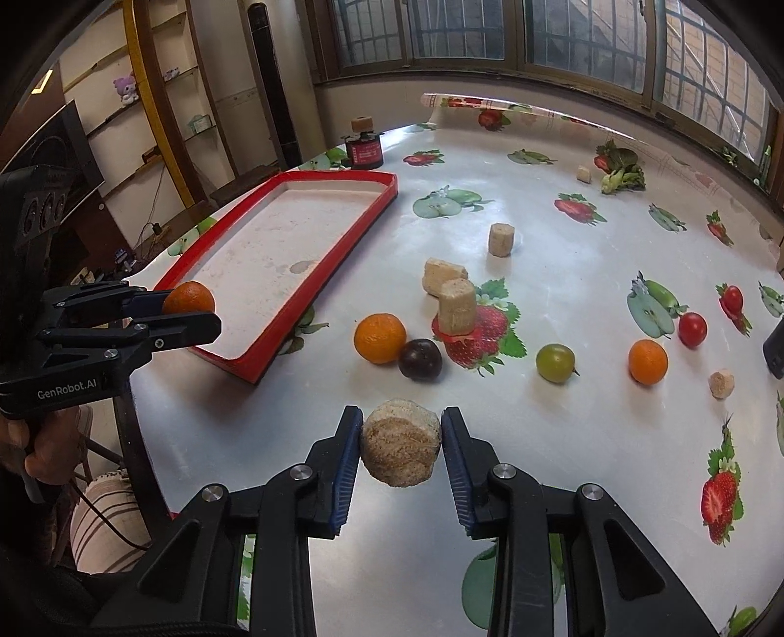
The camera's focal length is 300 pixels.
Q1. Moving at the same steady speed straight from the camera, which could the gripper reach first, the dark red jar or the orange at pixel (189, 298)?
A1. the orange

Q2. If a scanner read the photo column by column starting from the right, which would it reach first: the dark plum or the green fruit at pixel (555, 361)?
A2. the green fruit

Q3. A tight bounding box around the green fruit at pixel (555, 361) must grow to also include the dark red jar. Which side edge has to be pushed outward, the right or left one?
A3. left

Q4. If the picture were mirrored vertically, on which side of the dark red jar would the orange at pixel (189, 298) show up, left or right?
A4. left

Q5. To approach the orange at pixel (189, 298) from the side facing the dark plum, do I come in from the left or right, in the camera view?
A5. right

